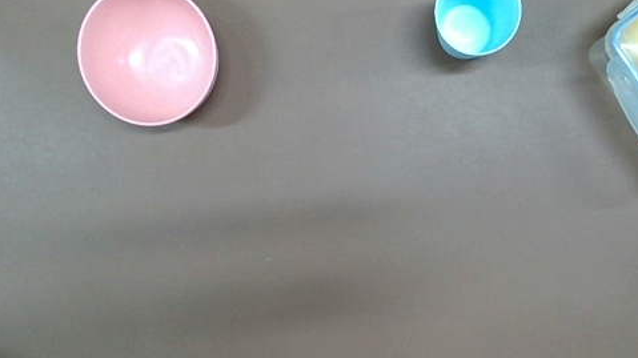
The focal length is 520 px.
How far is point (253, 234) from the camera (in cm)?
55.9
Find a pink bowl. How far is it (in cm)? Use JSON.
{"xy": [147, 48], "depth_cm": 52.3}
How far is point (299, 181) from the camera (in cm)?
55.2
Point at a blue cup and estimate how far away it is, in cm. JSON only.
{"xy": [478, 1], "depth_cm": 50.9}
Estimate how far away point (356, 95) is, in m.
0.540
